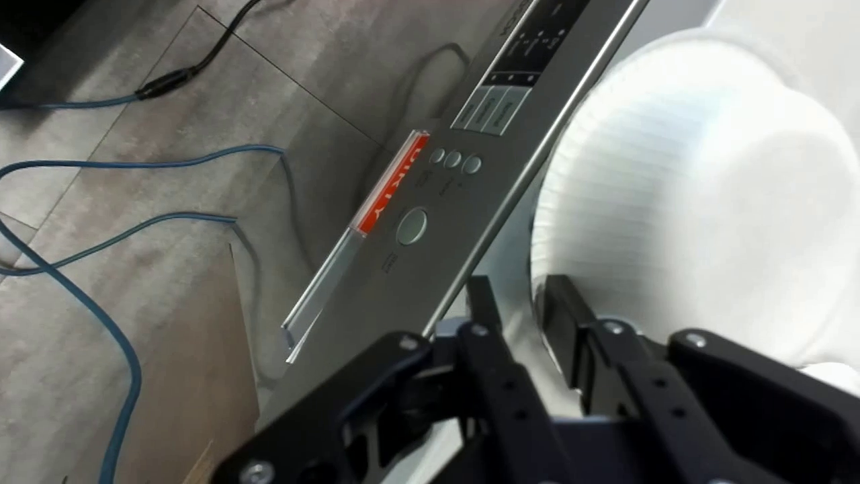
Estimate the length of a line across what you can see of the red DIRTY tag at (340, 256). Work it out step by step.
Physical size ~ 16.5 cm
Edge pixels: (287, 344), (417, 130)
Size in pixels = sqrt((417 - 287)**2 + (344 - 130)**2) = 250 px
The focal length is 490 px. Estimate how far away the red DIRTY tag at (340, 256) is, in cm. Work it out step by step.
Depth = focal length * physical size / size in pixels = 490 * 16.5 / 250 = 32.3 cm
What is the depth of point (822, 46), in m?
0.216
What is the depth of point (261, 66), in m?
0.905
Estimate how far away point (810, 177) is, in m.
0.164
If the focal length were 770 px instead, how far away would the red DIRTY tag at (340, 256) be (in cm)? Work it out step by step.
Depth = focal length * physical size / size in pixels = 770 * 16.5 / 250 = 50.8 cm
